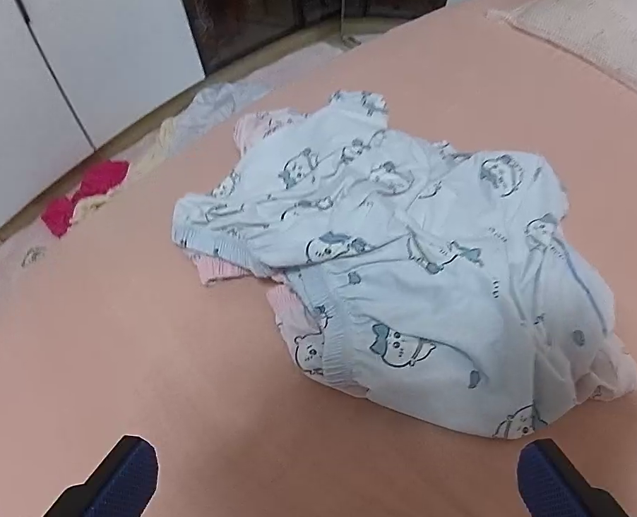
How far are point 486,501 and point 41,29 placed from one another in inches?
47.12

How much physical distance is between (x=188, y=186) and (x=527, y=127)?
1.194 ft

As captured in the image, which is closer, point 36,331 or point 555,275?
point 555,275

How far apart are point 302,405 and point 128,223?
25.1 cm

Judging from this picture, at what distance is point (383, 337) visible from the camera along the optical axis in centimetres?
26.9

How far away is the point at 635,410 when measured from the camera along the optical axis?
9.75 inches

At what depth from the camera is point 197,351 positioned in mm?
313

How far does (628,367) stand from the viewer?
249 millimetres

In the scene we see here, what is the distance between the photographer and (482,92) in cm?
46.9

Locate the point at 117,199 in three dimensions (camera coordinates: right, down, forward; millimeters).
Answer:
(-212, -67, 425)

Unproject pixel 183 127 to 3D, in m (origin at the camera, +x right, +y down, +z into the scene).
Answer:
(-0.376, -0.375, 1.148)

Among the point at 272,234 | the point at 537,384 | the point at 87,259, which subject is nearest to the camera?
the point at 537,384

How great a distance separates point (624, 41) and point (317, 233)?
1.932ft

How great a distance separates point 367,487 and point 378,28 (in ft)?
5.29

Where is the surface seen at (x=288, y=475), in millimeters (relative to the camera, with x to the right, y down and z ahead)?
(-21, 139, 256)

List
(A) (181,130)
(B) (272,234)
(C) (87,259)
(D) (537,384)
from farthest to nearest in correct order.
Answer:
1. (A) (181,130)
2. (C) (87,259)
3. (B) (272,234)
4. (D) (537,384)

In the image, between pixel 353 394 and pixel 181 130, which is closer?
pixel 353 394

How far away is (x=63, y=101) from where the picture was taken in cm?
95.4

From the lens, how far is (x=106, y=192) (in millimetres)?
1055

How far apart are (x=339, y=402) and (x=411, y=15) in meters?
1.71

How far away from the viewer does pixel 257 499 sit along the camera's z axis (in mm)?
249

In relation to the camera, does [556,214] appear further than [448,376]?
Yes

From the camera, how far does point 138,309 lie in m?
0.34
